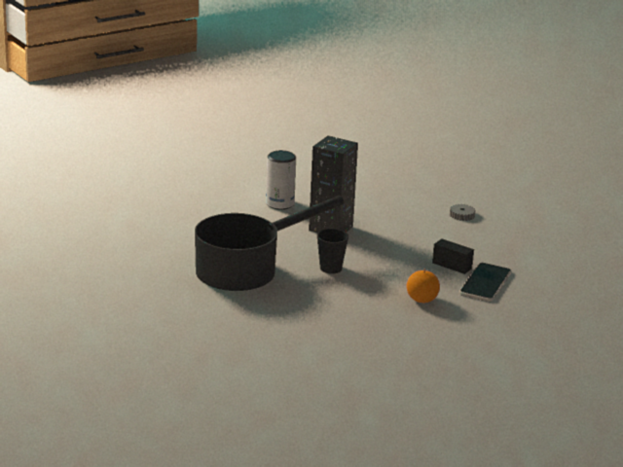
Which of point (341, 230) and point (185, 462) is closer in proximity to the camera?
point (185, 462)

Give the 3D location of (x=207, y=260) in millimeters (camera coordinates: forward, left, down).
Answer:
(2931, 209, 54)

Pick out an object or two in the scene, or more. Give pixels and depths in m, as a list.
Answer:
- phone (485, 281): 3.006 m
- box (333, 182): 3.120 m

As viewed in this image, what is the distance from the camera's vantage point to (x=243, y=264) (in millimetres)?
2916

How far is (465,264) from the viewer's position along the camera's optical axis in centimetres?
303.7

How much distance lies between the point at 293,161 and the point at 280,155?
0.114ft

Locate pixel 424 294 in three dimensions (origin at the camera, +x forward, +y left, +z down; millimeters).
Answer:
(2897, -226, 121)

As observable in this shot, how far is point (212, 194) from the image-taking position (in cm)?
335.0

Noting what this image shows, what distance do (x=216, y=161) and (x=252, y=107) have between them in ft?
1.216

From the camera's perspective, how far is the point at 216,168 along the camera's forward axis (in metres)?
3.478

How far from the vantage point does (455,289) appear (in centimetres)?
298.8

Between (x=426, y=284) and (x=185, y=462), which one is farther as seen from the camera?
(x=426, y=284)

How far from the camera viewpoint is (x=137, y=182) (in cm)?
339.0

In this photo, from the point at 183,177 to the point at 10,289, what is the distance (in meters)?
0.644

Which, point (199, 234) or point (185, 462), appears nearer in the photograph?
point (185, 462)

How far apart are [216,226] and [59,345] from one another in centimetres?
47.7

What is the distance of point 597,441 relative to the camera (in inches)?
99.13

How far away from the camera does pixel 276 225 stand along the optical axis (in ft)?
9.879
